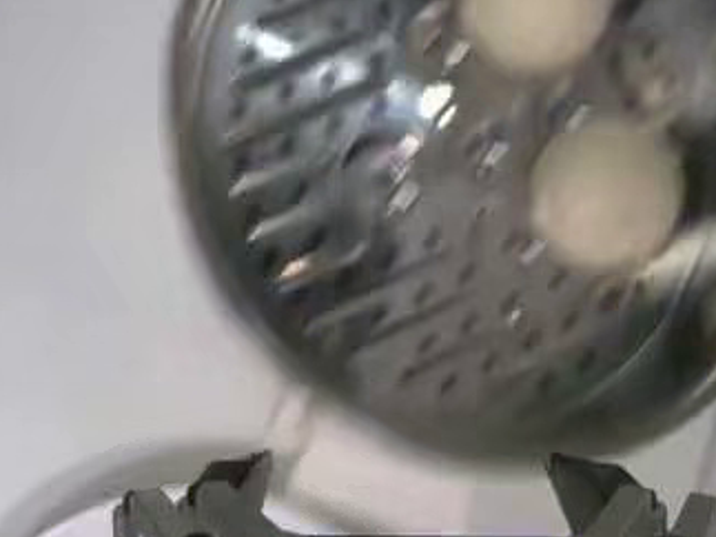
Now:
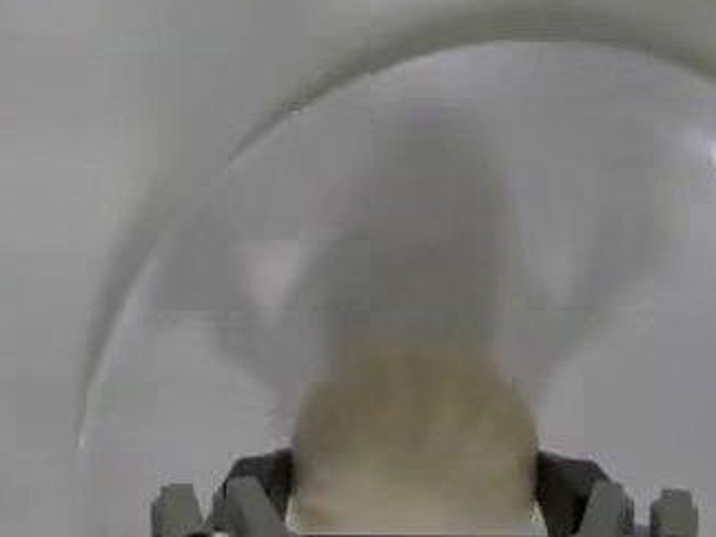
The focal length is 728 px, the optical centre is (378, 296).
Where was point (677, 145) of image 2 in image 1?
out of view
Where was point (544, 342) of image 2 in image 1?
out of view
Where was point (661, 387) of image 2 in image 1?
out of view
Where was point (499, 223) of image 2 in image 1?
out of view
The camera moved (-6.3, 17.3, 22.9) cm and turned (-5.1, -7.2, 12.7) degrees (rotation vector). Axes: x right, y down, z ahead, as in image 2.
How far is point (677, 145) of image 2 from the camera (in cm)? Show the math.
In image 1: out of view, so can't triangulate
Depth by eye ≈ 25.6 cm
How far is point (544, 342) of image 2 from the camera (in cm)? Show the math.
In image 1: out of view, so can't triangulate
Depth by eye ≈ 26.9 cm
